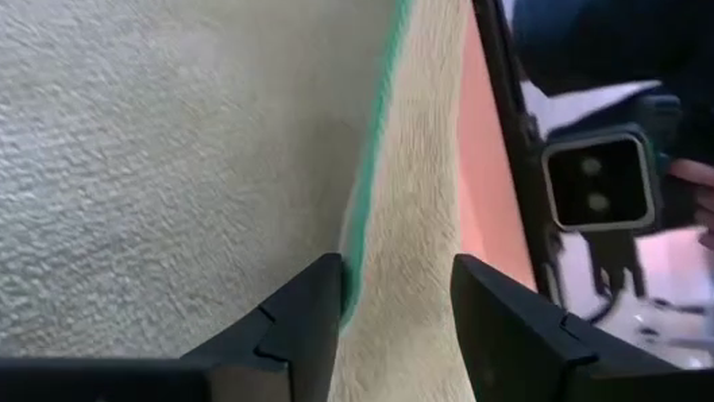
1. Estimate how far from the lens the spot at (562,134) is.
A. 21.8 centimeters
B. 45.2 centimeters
A. 21.8 centimeters
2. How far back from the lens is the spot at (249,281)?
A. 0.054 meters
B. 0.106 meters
B. 0.106 meters
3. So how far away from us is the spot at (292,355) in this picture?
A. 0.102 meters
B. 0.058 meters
B. 0.058 meters
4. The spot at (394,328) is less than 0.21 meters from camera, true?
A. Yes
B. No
A. Yes
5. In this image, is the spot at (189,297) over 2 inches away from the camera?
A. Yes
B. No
A. Yes
